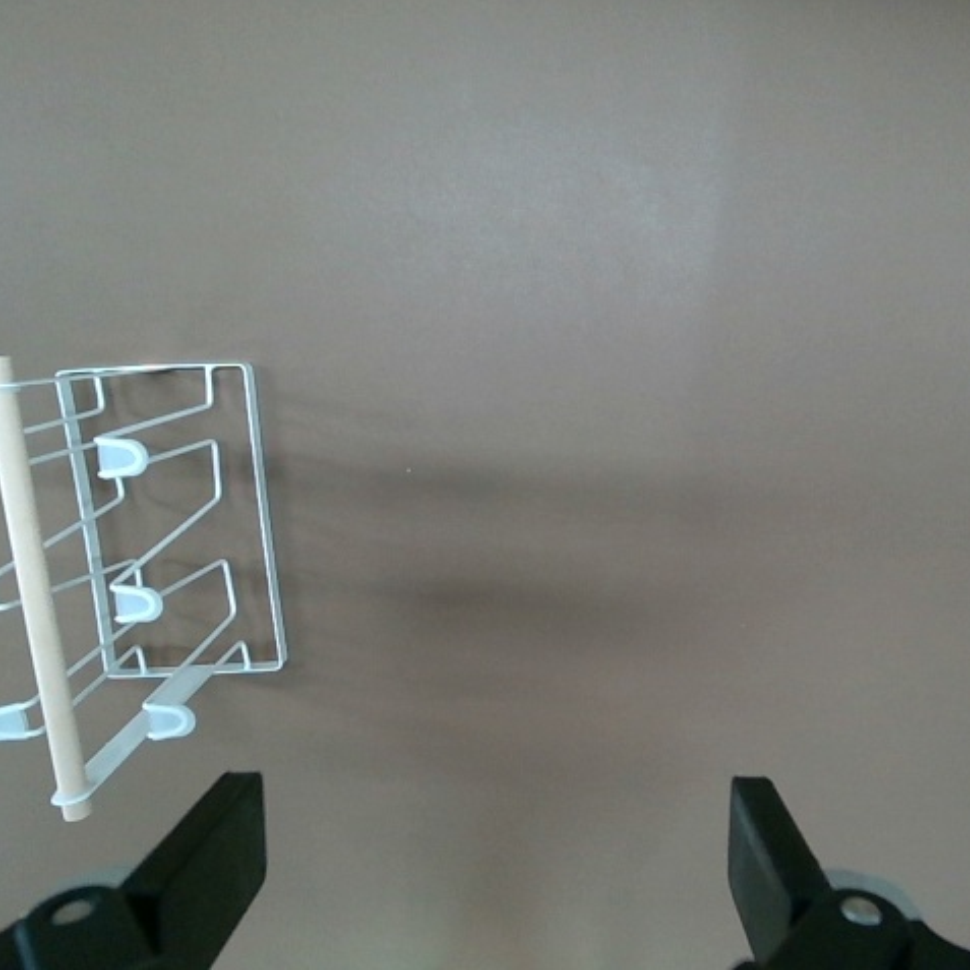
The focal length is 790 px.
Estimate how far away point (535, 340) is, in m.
0.545
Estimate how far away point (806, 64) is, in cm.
50.8
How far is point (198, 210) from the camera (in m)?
0.524
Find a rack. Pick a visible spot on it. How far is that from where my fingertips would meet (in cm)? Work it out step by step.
Where the fingertips would meet: at (502, 788), depth ~ 16.4 cm
Rack: at (182, 582), depth ~ 55.7 cm
Forward = object depth - fingertip depth = 55.7 - 16.4 = 39.3 cm
Right of the fingertips ~ -25.2 cm
Down from the fingertips ~ 0.3 cm
Straight-line distance = sqrt(forward**2 + right**2 + down**2) = sqrt(39.3**2 + (-25.2)**2 + 0.3**2) = 46.7 cm
